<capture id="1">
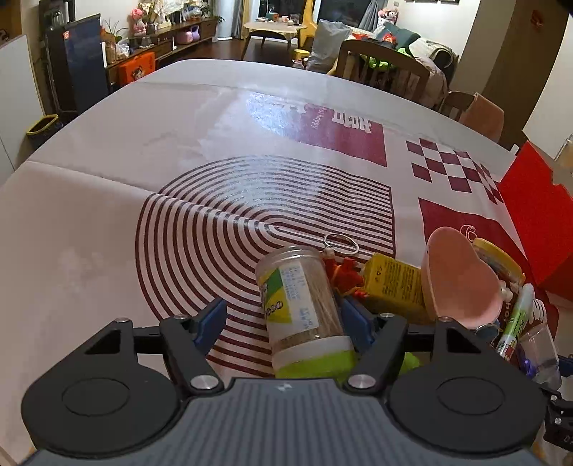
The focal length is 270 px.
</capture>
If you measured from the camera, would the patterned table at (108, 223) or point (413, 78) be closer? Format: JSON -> {"value": "patterned table at (108, 223)"}
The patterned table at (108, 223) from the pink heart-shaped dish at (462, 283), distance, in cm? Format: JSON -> {"value_cm": 27.3}
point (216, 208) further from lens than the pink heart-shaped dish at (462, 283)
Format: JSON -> {"value": true}
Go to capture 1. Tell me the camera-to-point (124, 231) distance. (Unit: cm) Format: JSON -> {"value_cm": 19.2}
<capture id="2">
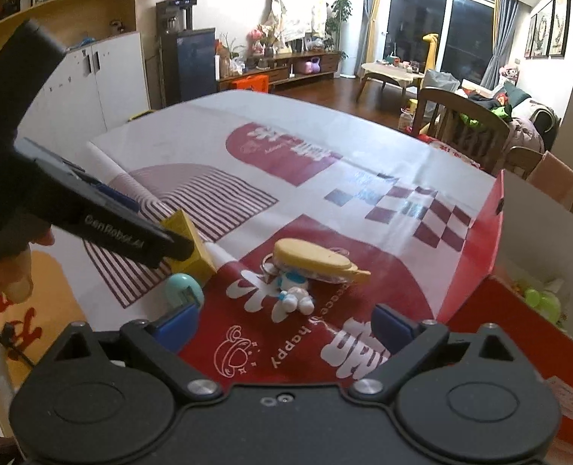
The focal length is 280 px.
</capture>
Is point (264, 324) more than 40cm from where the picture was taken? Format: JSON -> {"value": false}
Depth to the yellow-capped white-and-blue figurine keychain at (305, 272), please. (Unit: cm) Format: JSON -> {"value_cm": 23.8}
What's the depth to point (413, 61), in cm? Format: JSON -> {"value_cm": 338.3}
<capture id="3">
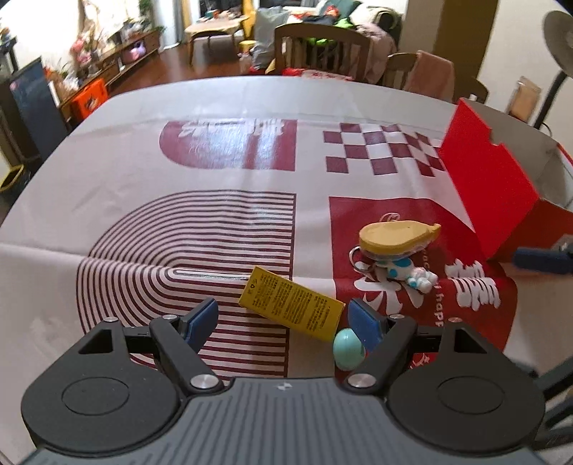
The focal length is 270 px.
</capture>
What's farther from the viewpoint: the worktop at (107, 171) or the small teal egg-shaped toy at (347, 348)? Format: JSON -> {"value": "worktop"}
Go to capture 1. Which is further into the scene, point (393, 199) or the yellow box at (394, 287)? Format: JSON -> {"value": "point (393, 199)"}
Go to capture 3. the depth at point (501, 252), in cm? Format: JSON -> {"value_cm": 22.7}
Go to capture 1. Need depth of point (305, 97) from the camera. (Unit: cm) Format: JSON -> {"value_cm": 40.7}
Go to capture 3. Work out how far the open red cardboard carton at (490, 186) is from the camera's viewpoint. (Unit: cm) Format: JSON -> {"value_cm": 23.8}
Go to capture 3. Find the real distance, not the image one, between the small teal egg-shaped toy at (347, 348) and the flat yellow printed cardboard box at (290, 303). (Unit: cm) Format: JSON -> {"value_cm": 5.1}
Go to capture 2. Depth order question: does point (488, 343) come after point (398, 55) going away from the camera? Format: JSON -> {"value": false}
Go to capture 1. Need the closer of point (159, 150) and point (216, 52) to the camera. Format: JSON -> {"value": "point (159, 150)"}
